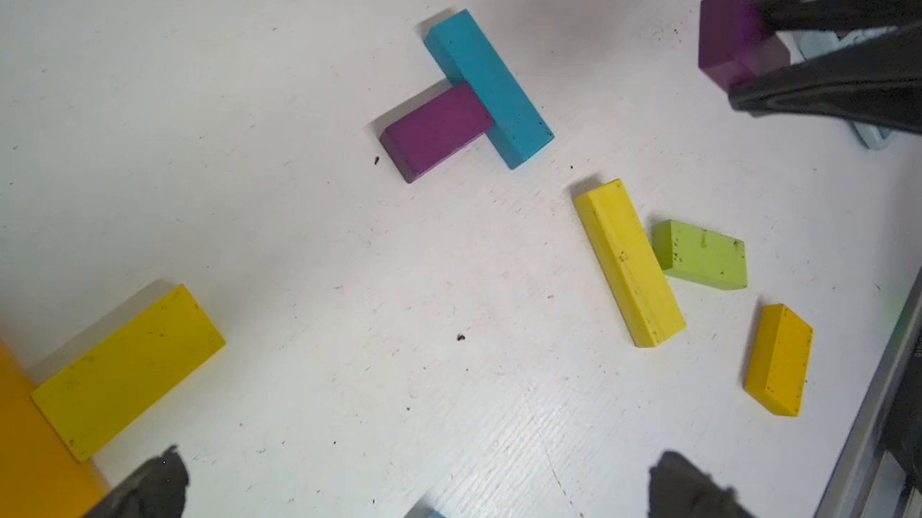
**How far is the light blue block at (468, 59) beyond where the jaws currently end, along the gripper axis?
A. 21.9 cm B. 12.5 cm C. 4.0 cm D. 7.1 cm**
A.

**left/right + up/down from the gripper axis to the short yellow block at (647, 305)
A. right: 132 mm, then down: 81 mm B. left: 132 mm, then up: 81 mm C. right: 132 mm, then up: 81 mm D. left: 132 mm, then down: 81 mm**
A.

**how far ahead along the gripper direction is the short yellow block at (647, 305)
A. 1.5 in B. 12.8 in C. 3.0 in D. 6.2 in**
D.

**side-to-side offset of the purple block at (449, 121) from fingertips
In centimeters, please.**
Right: 1.8 cm

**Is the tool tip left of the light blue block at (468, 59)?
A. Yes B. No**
A.

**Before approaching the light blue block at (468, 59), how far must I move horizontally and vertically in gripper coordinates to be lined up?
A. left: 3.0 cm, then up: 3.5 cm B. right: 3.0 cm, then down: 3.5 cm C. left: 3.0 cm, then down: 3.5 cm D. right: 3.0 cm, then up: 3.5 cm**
D.

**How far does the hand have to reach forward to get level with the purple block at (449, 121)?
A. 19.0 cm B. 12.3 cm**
A.

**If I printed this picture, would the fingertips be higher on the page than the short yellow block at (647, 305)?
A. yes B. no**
B.

